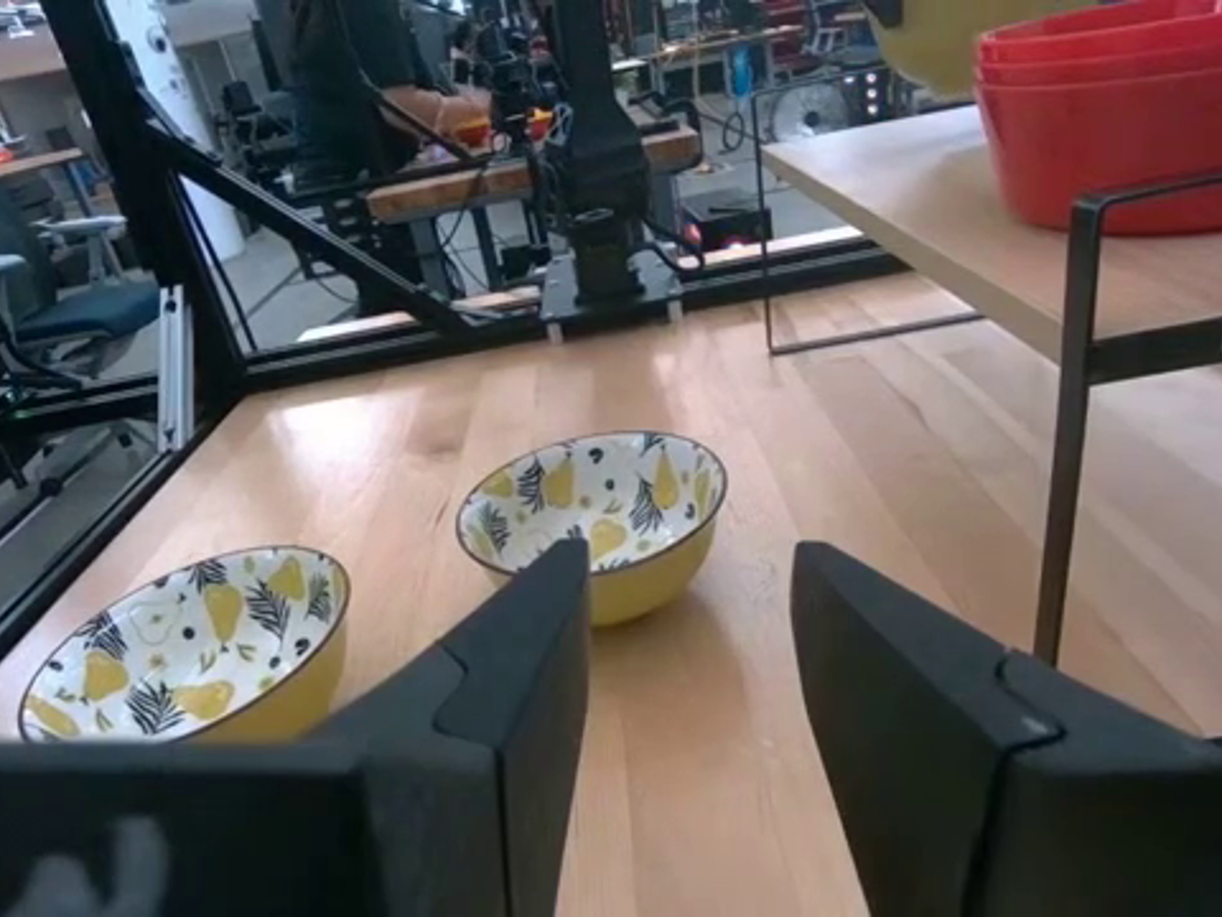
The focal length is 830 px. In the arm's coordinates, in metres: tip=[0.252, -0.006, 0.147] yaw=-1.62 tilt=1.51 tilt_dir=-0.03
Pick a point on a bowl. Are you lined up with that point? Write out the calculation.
Bowl: pixel (202, 663)
Spot straight below the gripper: below the picture
Offset right in the picture ≈ -0.219 m
Offset up in the picture ≈ 0.204 m
Picture right, in the arm's axes = (cos(yaw), sin(yaw)) = (cos(-1.62), sin(-1.62)) = (-0.049, -0.999)
Picture up, in the arm's axes = (-sin(yaw), cos(yaw)) = (0.999, -0.049)
Move = offset right × picture right + offset up × picture up = -0.219 × (-0.049, -0.999) + 0.204 × (0.999, -0.049) = (0.215, 0.209) m
New position = tip + move = (0.252, -0.006) + (0.215, 0.209) = (0.467, 0.203) m
Length of the move = √(0.215² + 0.209²) = 0.300 m
Lined up (within 0.02 m)? 0.300 ≥ 0.02, so no
